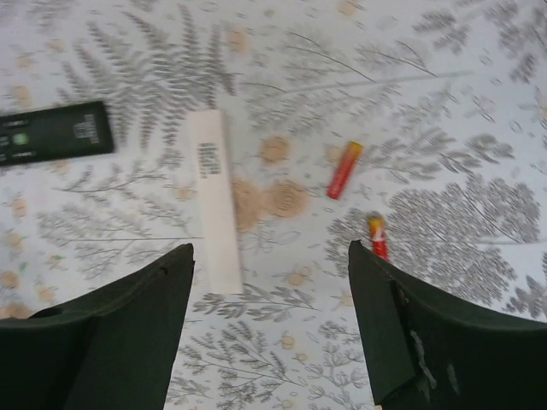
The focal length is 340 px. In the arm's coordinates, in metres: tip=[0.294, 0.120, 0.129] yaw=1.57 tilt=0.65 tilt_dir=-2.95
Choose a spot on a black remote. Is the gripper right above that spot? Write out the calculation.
Black remote: pixel (69, 131)
Where the gripper would land: (294, 199)
Gap right in the picture ≈ -0.172 m
Gap up in the picture ≈ 0.052 m
Picture right, in the arm's axes = (cos(yaw), sin(yaw)) = (cos(1.57), sin(1.57)) = (0.001, 1.000)
Picture up, in the arm's axes = (-sin(yaw), cos(yaw)) = (-1.000, 0.001)
Move = gap right × picture right + gap up × picture up = -0.172 × (0.001, 1.000) + 0.052 × (-1.000, 0.001) = (-0.052, -0.172) m
New position = tip + move = (0.294, 0.120) + (-0.052, -0.172) = (0.242, -0.052) m
Length of the move = √((-0.052)² + (-0.172)²) = 0.180 m
Lined up (within 0.02 m)? 0.180 ≥ 0.02, so no
